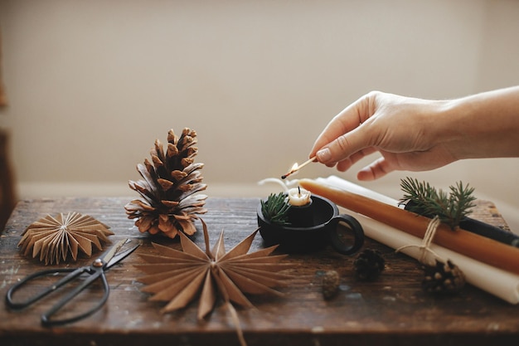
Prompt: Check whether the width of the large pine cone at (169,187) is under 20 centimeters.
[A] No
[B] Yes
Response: B

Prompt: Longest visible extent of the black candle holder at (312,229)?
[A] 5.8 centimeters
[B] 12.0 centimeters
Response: B

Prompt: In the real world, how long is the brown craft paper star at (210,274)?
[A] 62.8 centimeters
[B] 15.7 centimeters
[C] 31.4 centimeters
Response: B

